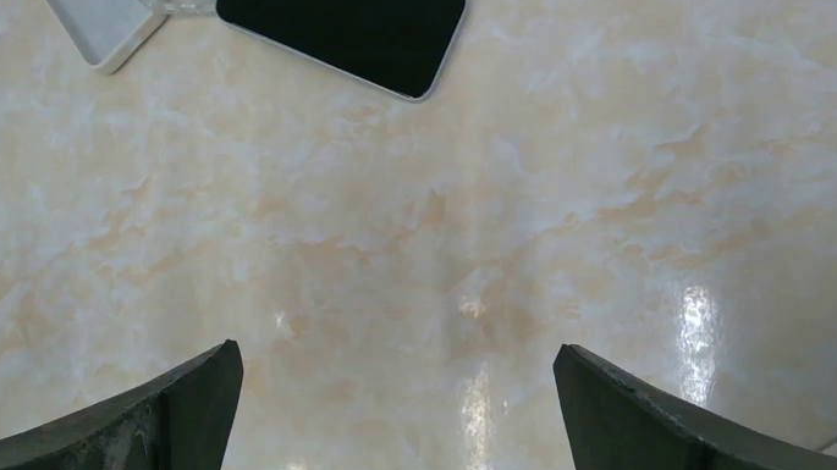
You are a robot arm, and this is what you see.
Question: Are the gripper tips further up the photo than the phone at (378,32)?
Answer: No

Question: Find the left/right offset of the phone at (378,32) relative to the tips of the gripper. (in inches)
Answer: Left: 0.6 in

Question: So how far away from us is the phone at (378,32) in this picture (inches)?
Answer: 12.5 in

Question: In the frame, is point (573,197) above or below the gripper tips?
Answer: Above

